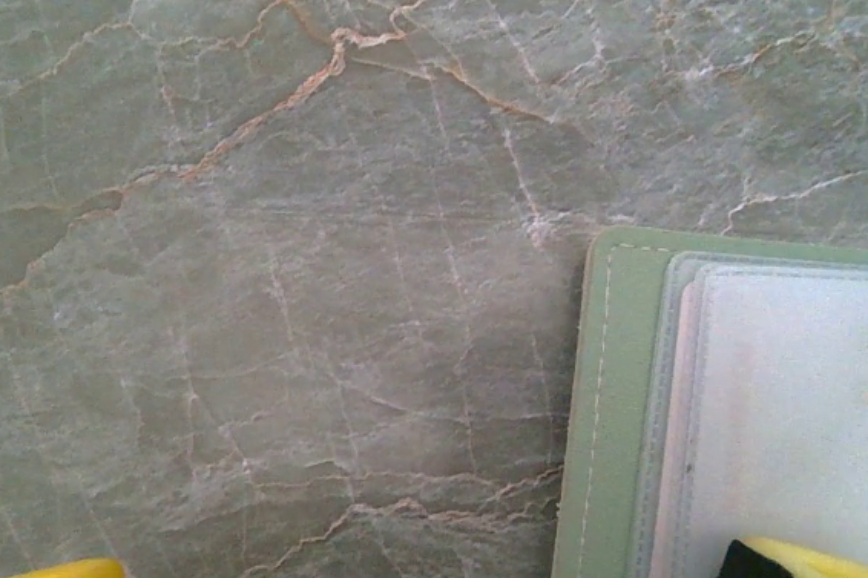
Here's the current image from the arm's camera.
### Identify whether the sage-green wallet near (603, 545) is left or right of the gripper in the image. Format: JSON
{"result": "right"}

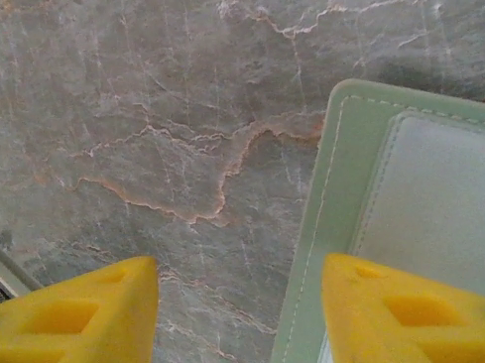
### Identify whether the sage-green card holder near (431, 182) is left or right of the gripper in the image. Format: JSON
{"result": "right"}

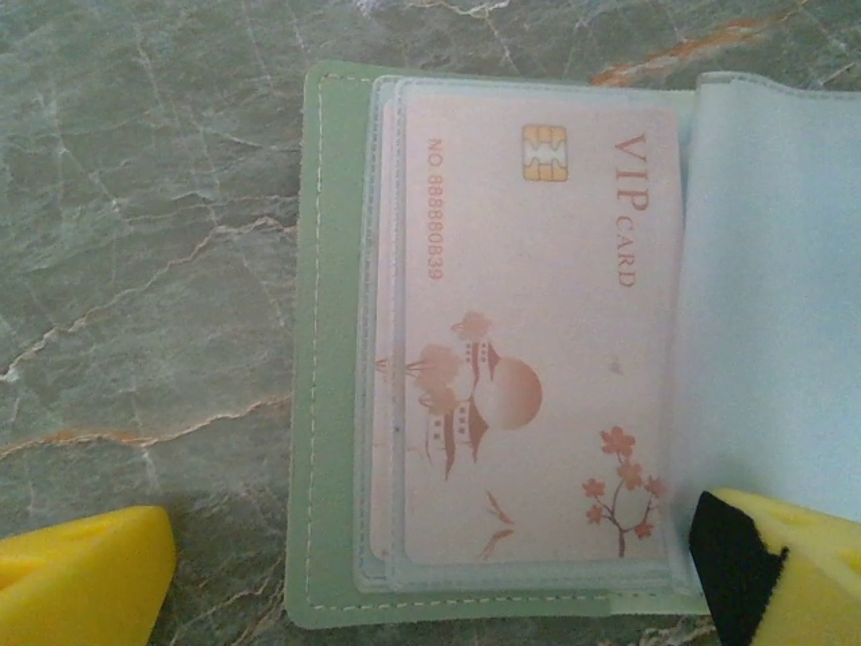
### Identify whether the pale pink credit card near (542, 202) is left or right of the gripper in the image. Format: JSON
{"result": "right"}

